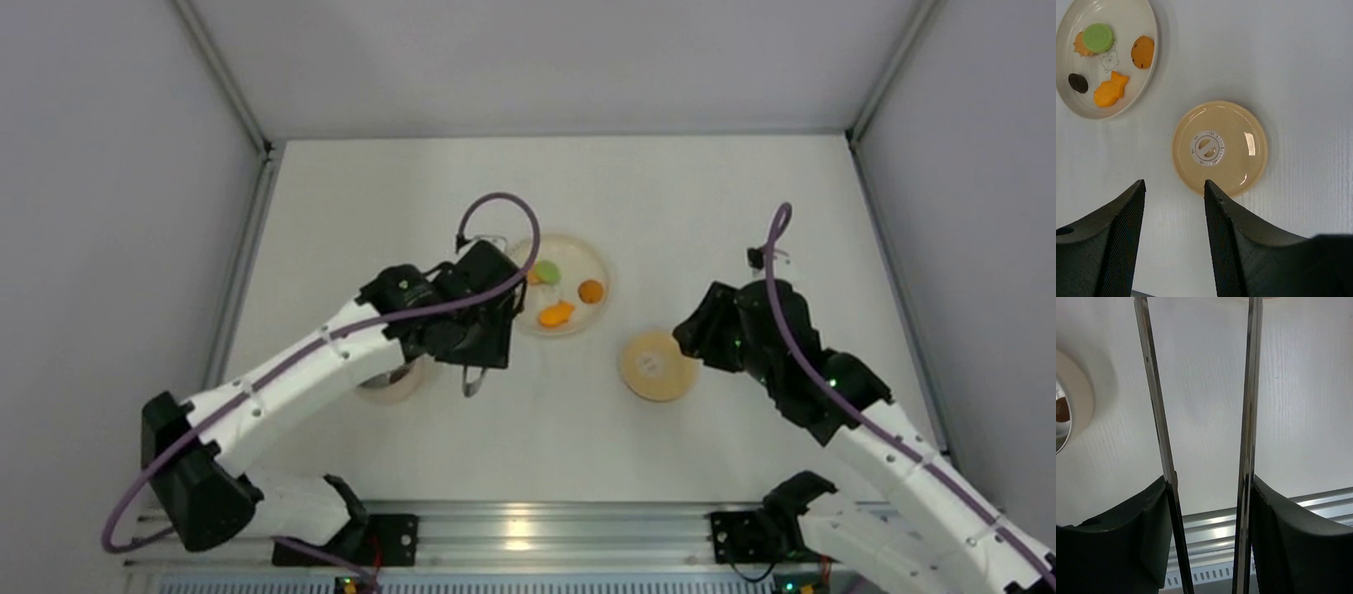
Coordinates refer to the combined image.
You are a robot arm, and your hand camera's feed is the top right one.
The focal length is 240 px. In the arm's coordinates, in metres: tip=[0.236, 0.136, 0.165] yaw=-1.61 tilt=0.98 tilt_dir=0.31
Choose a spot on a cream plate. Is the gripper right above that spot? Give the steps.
Cream plate: at (1127, 21)
Spot straight below the gripper: (1232, 171)
Offset right in the picture: about -0.149 m
Offset up in the picture: about 0.207 m
Picture right, in the arm's axes = (cos(yaw), sin(yaw)) = (cos(-1.61), sin(-1.61)) = (-0.039, -0.999)
Picture up, in the arm's axes = (-sin(yaw), cos(yaw)) = (0.999, -0.039)
Move = offset right * picture right + offset up * picture up = -0.149 * (-0.039, -0.999) + 0.207 * (0.999, -0.039) = (0.213, 0.141) m
New position = tip + move = (0.236, 0.136) + (0.213, 0.141) = (0.449, 0.277) m
Distance to move = sqrt(0.213^2 + 0.141^2) = 0.255 m
Lined up (within 0.02 m)? 0.255 >= 0.02, so no
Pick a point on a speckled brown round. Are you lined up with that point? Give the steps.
Speckled brown round: at (1143, 51)
Spot straight below the gripper: (1232, 171)
Offset right in the picture: about -0.119 m
Offset up in the picture: about 0.157 m
Picture right, in the arm's axes = (cos(yaw), sin(yaw)) = (cos(-1.61), sin(-1.61)) = (-0.039, -0.999)
Picture up, in the arm's axes = (-sin(yaw), cos(yaw)) = (0.999, -0.039)
Move = offset right * picture right + offset up * picture up = -0.119 * (-0.039, -0.999) + 0.157 * (0.999, -0.039) = (0.161, 0.113) m
New position = tip + move = (0.236, 0.136) + (0.161, 0.113) = (0.397, 0.249) m
Distance to move = sqrt(0.161^2 + 0.113^2) = 0.197 m
Lined up (within 0.02 m)? 0.197 >= 0.02, so no
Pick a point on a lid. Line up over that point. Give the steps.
Lid: at (1219, 148)
Spot straight below the gripper: (1232, 171)
Offset right in the picture: about -0.014 m
Offset up in the picture: about 0.025 m
Picture right, in the arm's axes = (cos(yaw), sin(yaw)) = (cos(-1.61), sin(-1.61)) = (-0.039, -0.999)
Picture up, in the arm's axes = (-sin(yaw), cos(yaw)) = (0.999, -0.039)
Move = offset right * picture right + offset up * picture up = -0.014 * (-0.039, -0.999) + 0.025 * (0.999, -0.039) = (0.026, 0.013) m
New position = tip + move = (0.236, 0.136) + (0.026, 0.013) = (0.262, 0.149) m
Distance to move = sqrt(0.026^2 + 0.013^2) = 0.029 m
Lined up already (within 0.02 m)? 0.029 >= 0.02, so no
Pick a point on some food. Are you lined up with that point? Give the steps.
Food: at (1110, 90)
Spot straight below the gripper: (1232, 171)
Offset right in the picture: about -0.171 m
Offset up in the picture: about 0.109 m
Picture right, in the arm's axes = (cos(yaw), sin(yaw)) = (cos(-1.61), sin(-1.61)) = (-0.039, -0.999)
Picture up, in the arm's axes = (-sin(yaw), cos(yaw)) = (0.999, -0.039)
Move = offset right * picture right + offset up * picture up = -0.171 * (-0.039, -0.999) + 0.109 * (0.999, -0.039) = (0.116, 0.167) m
New position = tip + move = (0.236, 0.136) + (0.116, 0.167) = (0.352, 0.303) m
Distance to move = sqrt(0.116^2 + 0.167^2) = 0.203 m
Lined up (within 0.02 m)? 0.203 >= 0.02, so no
